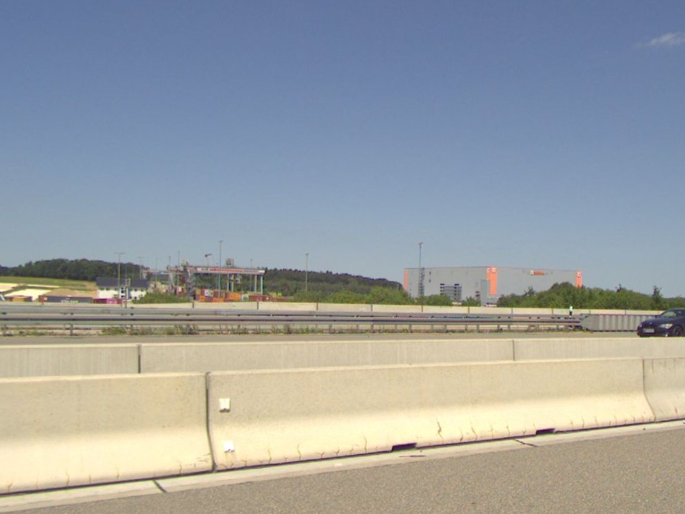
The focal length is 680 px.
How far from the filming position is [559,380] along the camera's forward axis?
27.0 ft

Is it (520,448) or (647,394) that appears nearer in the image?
(520,448)

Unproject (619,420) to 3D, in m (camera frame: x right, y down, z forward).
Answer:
(3.48, 1.98, 8.46)

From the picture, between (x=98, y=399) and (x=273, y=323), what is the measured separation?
2113 cm

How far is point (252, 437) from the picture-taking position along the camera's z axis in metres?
6.08

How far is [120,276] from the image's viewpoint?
2480 centimetres

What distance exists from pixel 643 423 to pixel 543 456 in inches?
109

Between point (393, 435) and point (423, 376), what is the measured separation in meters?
0.74

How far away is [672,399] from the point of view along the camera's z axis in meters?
9.23

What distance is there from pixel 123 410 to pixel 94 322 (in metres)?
20.0

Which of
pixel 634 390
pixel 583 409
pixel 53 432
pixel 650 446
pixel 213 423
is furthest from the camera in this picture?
pixel 634 390

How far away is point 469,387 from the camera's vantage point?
7521mm

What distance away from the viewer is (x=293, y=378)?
21.2ft

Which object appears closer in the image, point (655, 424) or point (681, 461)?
point (681, 461)

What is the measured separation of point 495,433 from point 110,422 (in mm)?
4135

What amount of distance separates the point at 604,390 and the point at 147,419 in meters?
5.76

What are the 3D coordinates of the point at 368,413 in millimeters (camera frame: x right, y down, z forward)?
(261, 1520, 6823)

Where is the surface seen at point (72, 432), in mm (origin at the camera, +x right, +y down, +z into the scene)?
(-2165, 1353, 5419)

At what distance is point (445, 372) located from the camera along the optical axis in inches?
290

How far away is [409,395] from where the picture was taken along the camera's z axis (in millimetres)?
7089

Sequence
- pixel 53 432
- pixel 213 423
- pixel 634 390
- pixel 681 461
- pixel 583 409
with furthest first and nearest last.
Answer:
pixel 634 390
pixel 583 409
pixel 681 461
pixel 213 423
pixel 53 432

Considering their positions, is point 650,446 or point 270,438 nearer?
point 270,438

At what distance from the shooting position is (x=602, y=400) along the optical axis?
335 inches
